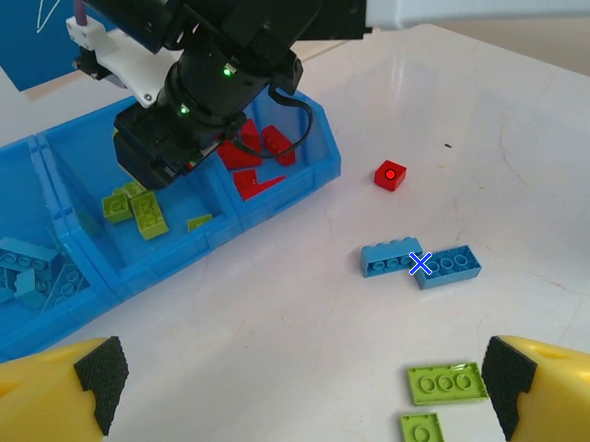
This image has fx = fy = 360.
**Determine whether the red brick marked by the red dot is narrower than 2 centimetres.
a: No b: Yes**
a

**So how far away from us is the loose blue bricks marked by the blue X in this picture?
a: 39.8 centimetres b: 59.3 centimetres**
a

